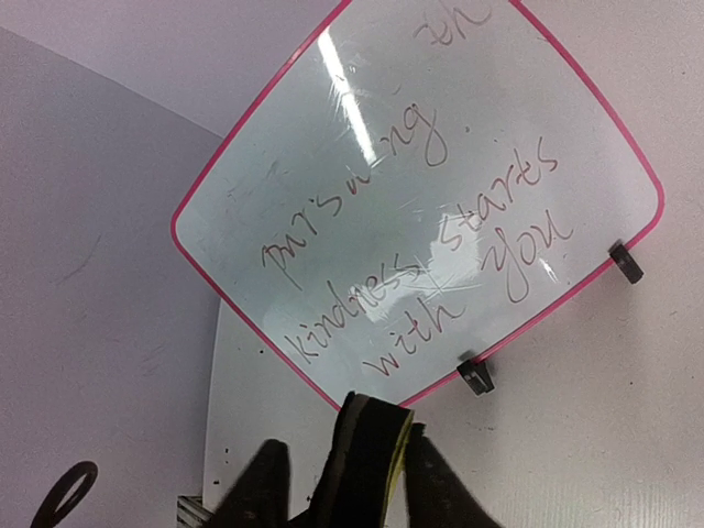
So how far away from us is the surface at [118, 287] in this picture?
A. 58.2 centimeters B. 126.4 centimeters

A.

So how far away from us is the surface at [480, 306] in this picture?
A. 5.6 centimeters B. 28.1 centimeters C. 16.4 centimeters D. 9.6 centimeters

B.

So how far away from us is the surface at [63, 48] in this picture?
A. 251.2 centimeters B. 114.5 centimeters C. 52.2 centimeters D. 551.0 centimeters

C.

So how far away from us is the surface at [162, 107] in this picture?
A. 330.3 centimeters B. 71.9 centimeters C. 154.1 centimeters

B.

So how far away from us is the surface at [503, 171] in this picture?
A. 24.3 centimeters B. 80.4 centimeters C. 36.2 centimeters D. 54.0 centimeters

A.

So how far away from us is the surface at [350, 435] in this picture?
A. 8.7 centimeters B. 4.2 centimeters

A.

